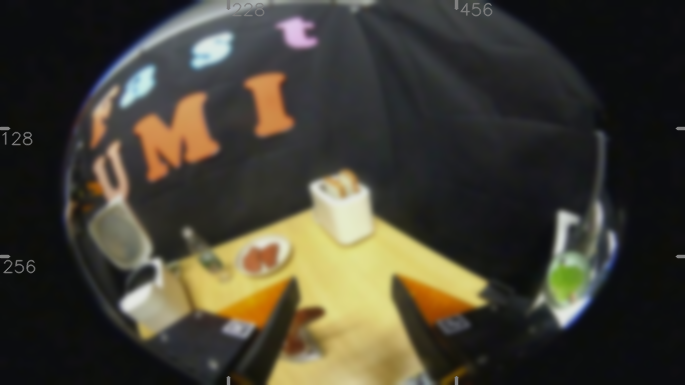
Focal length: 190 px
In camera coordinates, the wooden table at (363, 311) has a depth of 30.6 cm.
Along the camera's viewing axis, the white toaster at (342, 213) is 46.1 cm out.
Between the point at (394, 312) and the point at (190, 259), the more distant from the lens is the point at (190, 259).
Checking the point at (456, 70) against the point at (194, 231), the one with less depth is the point at (456, 70).
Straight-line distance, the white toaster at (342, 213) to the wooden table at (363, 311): 26.1 cm.
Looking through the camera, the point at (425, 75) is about 58.7 cm away.
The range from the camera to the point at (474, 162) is 58.4 cm.
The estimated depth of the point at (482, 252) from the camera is 64.2 cm.
